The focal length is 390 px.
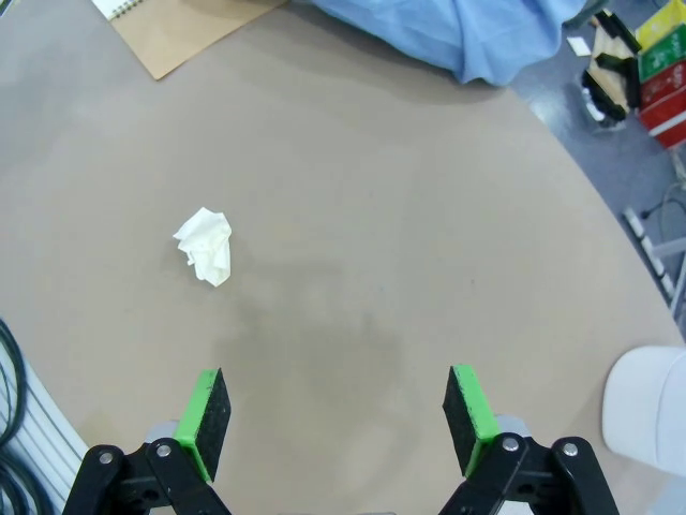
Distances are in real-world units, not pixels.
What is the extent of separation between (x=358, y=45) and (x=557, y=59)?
1.68 m

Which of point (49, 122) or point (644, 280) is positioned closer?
point (49, 122)

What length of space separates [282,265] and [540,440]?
12.71 inches

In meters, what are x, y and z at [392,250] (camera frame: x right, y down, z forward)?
(0.045, -0.016, 0.353)

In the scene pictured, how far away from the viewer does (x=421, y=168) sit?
36.6 cm

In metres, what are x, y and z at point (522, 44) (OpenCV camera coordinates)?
(0.179, -0.223, 0.315)

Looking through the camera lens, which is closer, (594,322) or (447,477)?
(447,477)

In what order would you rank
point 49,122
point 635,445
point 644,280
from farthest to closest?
point 644,280, point 49,122, point 635,445

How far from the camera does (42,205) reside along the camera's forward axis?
317 mm

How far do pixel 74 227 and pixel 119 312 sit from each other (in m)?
0.10

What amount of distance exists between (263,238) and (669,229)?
2.05 m

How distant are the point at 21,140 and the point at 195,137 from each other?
9.05 inches

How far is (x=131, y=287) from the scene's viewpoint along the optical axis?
0.32m

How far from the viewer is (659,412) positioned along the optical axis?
0.27 m

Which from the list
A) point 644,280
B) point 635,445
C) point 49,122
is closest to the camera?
point 635,445

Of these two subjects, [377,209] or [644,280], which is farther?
[644,280]

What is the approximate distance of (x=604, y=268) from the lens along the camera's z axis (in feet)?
1.25

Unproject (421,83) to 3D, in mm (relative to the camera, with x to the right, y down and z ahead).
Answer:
(84, -197, 378)

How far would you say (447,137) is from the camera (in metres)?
0.37

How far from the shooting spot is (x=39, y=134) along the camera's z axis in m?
0.32

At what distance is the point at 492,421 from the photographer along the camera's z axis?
100 mm

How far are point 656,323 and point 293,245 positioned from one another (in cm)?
46.2

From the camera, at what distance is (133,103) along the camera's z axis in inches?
13.37
